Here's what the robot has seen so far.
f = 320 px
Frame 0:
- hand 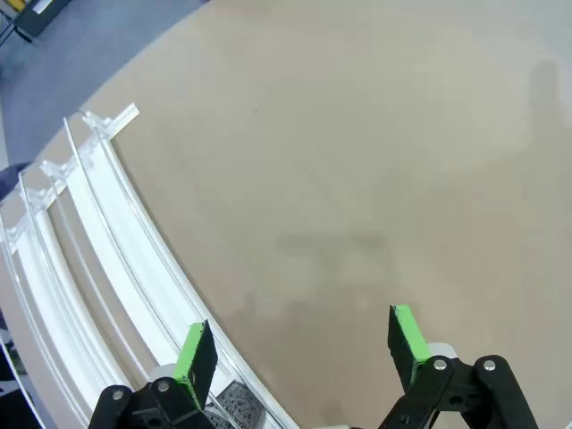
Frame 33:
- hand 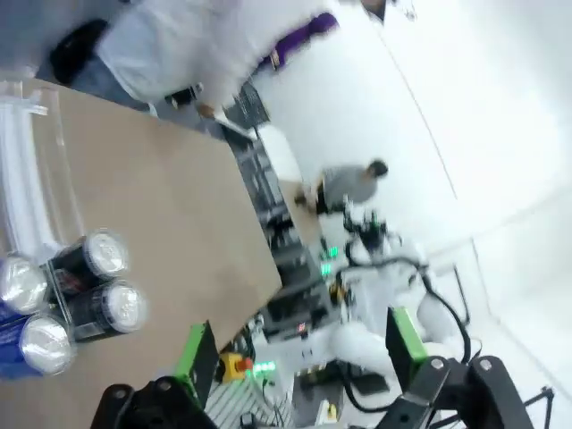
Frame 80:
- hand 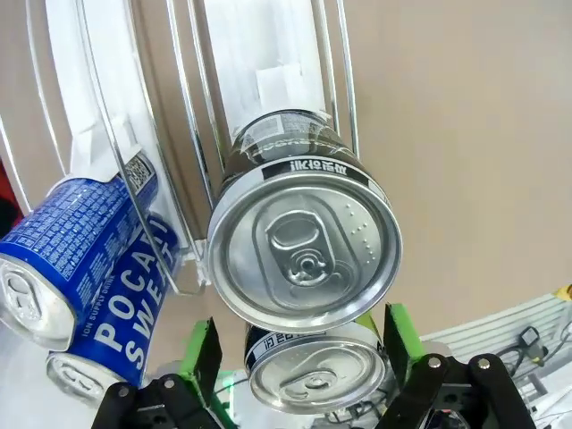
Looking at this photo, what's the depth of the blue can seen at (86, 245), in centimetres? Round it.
Roughly 12 centimetres
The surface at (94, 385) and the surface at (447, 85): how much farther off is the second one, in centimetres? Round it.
Roughly 8 centimetres
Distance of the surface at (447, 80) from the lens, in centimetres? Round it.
Roughly 20 centimetres
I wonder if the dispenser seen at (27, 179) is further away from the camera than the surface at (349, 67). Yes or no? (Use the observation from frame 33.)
No
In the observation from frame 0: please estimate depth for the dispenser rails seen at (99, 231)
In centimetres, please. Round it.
Roughly 27 centimetres
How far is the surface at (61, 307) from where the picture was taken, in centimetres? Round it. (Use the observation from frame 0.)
Roughly 27 centimetres
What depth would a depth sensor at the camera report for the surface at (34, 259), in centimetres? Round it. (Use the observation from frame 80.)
Roughly 9 centimetres
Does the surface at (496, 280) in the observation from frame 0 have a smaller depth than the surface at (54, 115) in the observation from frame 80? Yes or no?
No
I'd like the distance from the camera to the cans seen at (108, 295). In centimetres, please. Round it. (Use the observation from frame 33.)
Roughly 29 centimetres
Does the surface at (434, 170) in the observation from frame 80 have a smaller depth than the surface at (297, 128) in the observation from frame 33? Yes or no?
Yes
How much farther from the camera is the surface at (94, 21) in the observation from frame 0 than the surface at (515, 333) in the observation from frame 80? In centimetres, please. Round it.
43 centimetres
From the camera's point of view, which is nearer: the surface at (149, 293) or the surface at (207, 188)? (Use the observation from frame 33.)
The surface at (149, 293)
